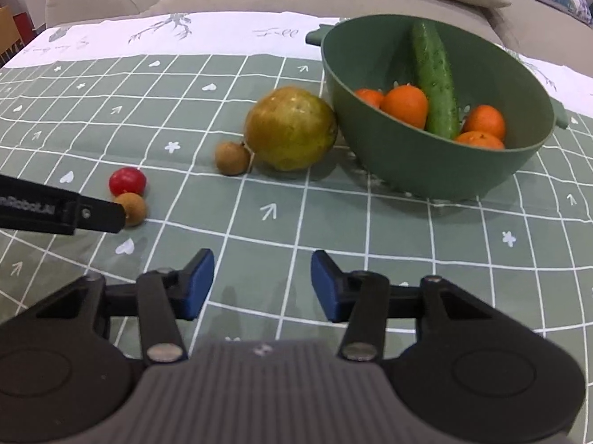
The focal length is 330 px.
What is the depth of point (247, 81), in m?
0.356
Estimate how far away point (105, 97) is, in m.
0.363
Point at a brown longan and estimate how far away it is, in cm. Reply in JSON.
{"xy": [232, 158], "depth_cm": 25.4}
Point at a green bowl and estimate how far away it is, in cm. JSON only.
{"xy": [379, 155], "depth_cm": 21.3}
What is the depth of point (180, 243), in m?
0.228
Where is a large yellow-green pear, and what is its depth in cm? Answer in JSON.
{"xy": [290, 128], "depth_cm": 22.2}
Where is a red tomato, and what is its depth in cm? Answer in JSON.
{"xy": [127, 180], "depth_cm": 24.4}
